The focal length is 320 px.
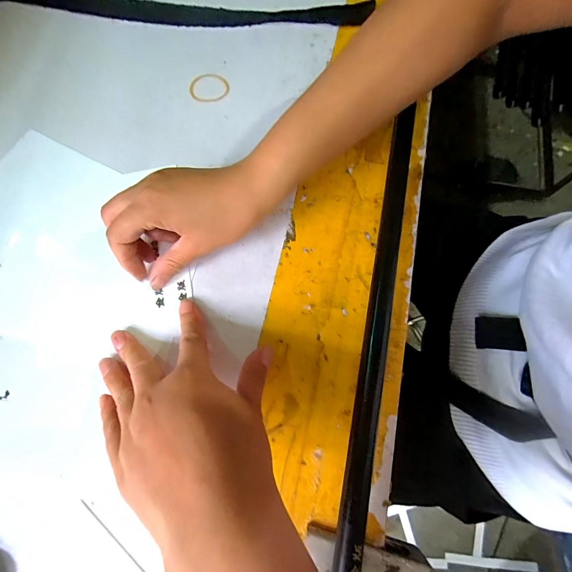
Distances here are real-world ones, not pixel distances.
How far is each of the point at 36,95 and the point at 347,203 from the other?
1.108 ft

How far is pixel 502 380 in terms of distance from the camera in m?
0.317

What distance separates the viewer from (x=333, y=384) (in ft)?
0.801

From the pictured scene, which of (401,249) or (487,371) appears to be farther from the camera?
(487,371)

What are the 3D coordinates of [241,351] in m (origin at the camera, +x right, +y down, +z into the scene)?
(-0.035, 0.051, 0.252)

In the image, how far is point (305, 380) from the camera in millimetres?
245

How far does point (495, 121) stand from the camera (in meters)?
1.107

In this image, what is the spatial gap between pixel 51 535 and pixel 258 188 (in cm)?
27.7

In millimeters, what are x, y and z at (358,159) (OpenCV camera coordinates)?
(68, -120, 304)

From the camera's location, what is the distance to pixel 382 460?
0.746ft

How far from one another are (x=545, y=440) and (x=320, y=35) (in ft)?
1.521

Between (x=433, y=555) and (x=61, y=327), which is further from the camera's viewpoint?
(x=433, y=555)

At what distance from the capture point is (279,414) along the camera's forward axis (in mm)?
238

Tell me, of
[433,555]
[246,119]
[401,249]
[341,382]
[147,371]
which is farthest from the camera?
[433,555]

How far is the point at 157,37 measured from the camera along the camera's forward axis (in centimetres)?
36.1

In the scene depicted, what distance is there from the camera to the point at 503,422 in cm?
31.3

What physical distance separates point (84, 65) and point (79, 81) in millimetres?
24

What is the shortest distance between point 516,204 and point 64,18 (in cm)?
121.5

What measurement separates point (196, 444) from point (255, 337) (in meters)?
0.110

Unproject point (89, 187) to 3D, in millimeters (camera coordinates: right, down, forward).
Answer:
(-181, -91, 296)

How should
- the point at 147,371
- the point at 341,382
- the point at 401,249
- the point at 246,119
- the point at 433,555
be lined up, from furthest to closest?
1. the point at 433,555
2. the point at 246,119
3. the point at 401,249
4. the point at 341,382
5. the point at 147,371

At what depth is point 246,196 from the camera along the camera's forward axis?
233 millimetres

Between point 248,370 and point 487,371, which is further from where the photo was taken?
point 487,371
